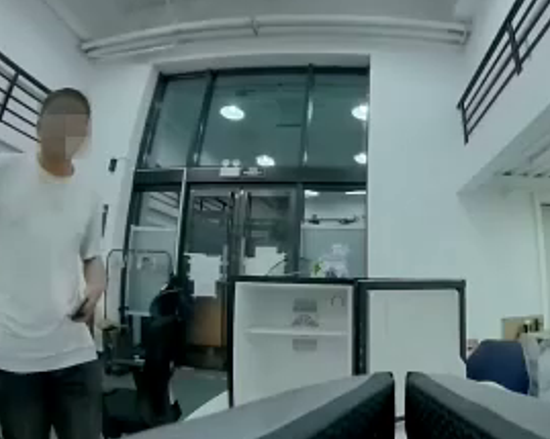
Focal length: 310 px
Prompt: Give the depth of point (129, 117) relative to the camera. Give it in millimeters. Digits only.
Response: 4743

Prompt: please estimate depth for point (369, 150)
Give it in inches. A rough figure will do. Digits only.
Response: 149

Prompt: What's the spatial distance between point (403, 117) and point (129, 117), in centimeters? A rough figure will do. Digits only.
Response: 401

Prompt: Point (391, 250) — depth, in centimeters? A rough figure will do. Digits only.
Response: 347

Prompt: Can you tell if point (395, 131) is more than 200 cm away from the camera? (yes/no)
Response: Yes

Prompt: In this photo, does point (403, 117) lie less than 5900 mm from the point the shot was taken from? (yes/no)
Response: Yes

